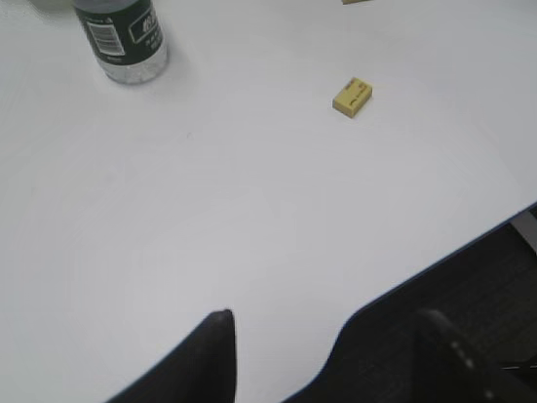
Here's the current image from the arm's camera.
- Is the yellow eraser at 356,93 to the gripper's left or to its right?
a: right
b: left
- a: right
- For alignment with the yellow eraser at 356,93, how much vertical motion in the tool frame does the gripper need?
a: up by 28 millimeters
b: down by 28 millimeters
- a: up by 28 millimeters
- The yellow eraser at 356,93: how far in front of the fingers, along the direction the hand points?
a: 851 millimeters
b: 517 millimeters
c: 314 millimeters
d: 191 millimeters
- c: 314 millimeters
